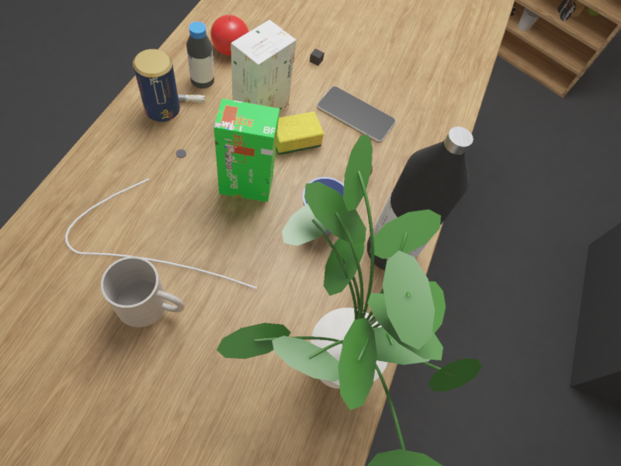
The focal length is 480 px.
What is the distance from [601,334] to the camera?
1673 mm

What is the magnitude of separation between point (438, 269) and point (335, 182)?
1.192 meters

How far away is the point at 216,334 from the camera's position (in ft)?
2.438

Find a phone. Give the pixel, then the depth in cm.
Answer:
[356,114], 97.9 cm

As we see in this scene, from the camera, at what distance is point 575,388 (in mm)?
1719

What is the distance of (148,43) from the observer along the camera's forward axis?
7.403 ft

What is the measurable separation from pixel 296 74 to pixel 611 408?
5.291 ft

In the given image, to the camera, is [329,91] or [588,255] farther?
[588,255]

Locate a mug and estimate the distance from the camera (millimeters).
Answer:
(135, 288), 757 millimeters

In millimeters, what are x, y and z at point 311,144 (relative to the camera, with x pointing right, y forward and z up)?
(2, 922, 169)

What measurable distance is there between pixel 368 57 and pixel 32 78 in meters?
1.689

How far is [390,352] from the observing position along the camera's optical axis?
49.1cm

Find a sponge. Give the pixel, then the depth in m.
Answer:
(299, 133), 0.897 m

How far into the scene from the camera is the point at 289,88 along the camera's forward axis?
933 millimetres

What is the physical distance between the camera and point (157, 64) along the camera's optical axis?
824mm

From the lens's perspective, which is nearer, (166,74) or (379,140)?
(166,74)

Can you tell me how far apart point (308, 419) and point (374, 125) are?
0.573m

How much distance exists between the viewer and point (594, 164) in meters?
2.251

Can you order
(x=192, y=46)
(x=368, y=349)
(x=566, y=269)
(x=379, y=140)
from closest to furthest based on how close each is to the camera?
(x=368, y=349)
(x=192, y=46)
(x=379, y=140)
(x=566, y=269)

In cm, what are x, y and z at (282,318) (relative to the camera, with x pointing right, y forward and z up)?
(-4.4, 76.8, -13.6)
